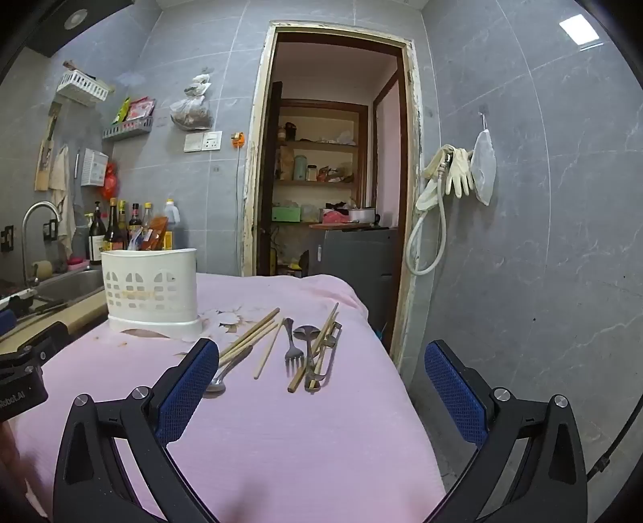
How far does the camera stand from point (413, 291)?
1.077 metres

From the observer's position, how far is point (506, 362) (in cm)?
54.9

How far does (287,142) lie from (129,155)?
1.539 meters

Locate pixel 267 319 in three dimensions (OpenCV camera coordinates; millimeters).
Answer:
(-92, 90, 425)

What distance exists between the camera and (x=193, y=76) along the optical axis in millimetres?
782

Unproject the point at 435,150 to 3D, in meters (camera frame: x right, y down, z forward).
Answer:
(0.539, -0.548, 0.960)

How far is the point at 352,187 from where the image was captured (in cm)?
227.7

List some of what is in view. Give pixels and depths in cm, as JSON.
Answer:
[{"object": "metal peeler", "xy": [331, 354], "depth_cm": 31.4}, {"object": "doorway", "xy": [334, 161], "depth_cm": 223.2}, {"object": "spoon", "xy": [307, 336], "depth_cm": 35.0}]

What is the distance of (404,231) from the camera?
1.092 meters

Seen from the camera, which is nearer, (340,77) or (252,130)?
(252,130)

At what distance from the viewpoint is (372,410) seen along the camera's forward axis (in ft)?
0.695

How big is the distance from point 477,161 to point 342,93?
190.1 cm

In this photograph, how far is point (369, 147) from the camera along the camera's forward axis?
2.068 meters

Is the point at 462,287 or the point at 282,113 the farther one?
the point at 282,113

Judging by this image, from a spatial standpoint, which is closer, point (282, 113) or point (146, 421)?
point (146, 421)

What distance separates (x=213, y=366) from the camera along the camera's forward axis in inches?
3.86

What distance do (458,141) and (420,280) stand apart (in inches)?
25.54

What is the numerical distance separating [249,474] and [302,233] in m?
2.243
